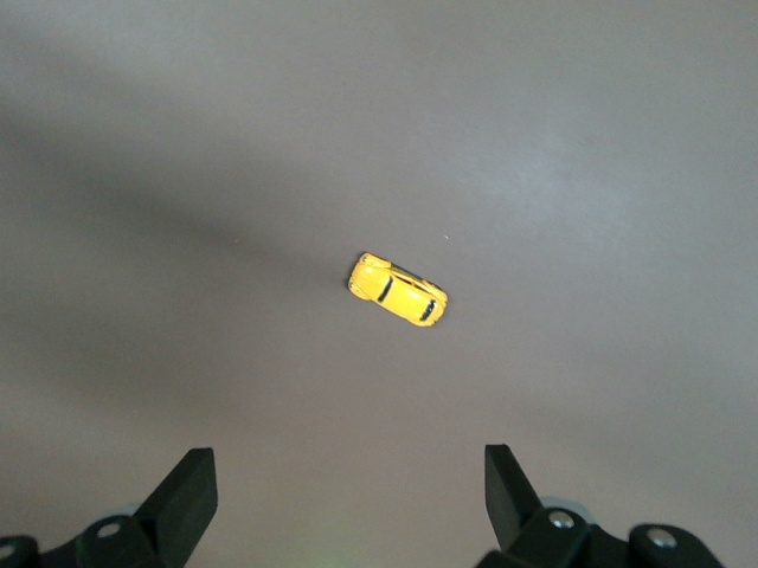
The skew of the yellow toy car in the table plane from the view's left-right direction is 26 deg.
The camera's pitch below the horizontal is 75 deg.
